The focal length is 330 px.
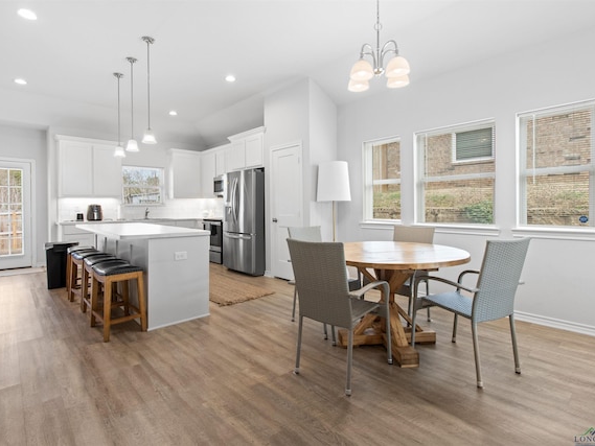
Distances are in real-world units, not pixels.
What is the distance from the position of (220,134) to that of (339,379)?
6206 mm

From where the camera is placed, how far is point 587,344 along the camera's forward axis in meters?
2.78

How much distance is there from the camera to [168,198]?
7328 mm

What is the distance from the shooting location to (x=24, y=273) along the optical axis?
18.2 feet

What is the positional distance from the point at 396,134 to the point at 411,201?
90 centimetres

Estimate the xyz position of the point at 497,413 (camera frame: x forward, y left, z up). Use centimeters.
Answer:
(184, -109, -104)

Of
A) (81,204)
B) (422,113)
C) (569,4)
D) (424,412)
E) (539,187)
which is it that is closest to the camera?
(424,412)

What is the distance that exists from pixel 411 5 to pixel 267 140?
2.81m

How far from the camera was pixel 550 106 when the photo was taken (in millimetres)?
3170

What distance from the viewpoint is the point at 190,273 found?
10.9ft

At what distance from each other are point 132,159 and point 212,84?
2.91 meters

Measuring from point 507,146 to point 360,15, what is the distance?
1996 mm

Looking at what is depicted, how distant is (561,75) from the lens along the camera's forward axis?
3.11 metres

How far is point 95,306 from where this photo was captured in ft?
10.6

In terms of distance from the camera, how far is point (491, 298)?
2.14 meters

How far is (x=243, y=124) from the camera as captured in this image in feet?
21.6

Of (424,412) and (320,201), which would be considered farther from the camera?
(320,201)

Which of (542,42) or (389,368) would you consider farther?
(542,42)

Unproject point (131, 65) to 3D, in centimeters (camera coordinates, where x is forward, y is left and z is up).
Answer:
(430, 220, 209)

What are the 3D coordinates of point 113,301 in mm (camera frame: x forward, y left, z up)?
(3764, 2133, -906)

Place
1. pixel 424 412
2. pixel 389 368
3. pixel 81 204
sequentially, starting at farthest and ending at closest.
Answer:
pixel 81 204 → pixel 389 368 → pixel 424 412

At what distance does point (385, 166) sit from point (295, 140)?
4.39 ft

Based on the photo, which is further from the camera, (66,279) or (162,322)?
(66,279)
